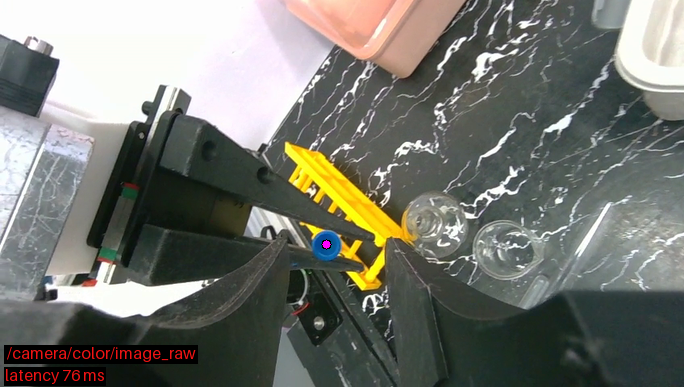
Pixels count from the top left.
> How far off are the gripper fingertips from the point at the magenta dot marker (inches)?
0.3 inches
